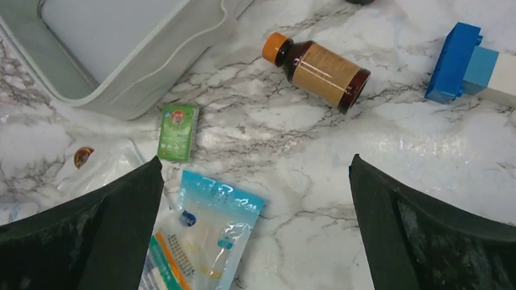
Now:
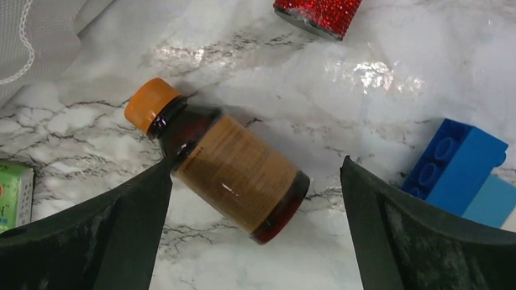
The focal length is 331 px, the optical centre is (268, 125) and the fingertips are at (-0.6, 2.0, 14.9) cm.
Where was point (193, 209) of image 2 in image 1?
[298, 117]
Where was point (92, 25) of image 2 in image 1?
[237, 20]
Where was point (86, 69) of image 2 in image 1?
[230, 46]
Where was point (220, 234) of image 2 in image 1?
[318, 132]
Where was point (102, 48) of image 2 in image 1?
[240, 34]
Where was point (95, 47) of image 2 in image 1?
[235, 34]
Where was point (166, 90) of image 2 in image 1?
[282, 36]
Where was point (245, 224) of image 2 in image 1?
[334, 101]
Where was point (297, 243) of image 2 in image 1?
[369, 129]
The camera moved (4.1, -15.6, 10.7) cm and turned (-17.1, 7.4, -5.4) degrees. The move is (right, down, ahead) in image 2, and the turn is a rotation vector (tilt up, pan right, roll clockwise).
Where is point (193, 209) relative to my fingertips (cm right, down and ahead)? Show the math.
In image 1: (298, 117)
Lens distortion: small
With the camera's turn undone = (298, 117) rotated by (17.1, -7.4, 5.4) degrees = (261, 16)
Parallax in y = 16 − 209 = -193 px
Pixels from centre = 16 − 125 = -109 px
Depth = (focal length × move down − pixels from centre × move ahead) ÷ parallax = (331 × (-15.6) − (-109) × 10.7) ÷ (-193) = (-5163.6 − (-1166.3)) ÷ (-193) = -3997.3 ÷ (-193) = 20.7 cm
Right of the camera = (x − centre x) × depth ÷ focal length = (193 − 268) × 20.7 ÷ 331 = -4.7 cm
Down from the camera = (y − centre y) × depth ÷ focal length = (209 − 125) × 20.7 ÷ 331 = 5.3 cm
Offset = (right, down, depth) − fingertips = (-4.7, 5.3, 20.7) − (-0.6, 2.0, 14.9) = (-4.1, 3.3, 5.8) cm
Would the fingertips close on that exact spot? no
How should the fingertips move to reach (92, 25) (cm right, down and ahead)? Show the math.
In image 1: (237, 20)
Lens distortion: small
With the camera's turn undone = (237, 20) rotated by (17.1, -7.4, 5.4) degrees = (201, -113)
Parallax in y = -113 − 25 = -138 px
Pixels from centre = -113 − 125 = -238 px
Depth = (focal length × move down − pixels from centre × move ahead) ÷ parallax = (331 × (-15.6) − (-238) × 10.7) ÷ (-138) = (-5163.6 − (-2546.6)) ÷ (-138) = -2617 ÷ (-138) = 19.0 cm
Right of the camera ≈ -10.3 cm
Down from the camera ≈ -5.8 cm
Offset = (right, down, depth) − fingertips = (-10.3, -5.8, 19.0) − (-0.6, 2.0, 14.9) = (-9.7, -7.8, 4.1) cm
Would the fingertips close on that exact spot? no
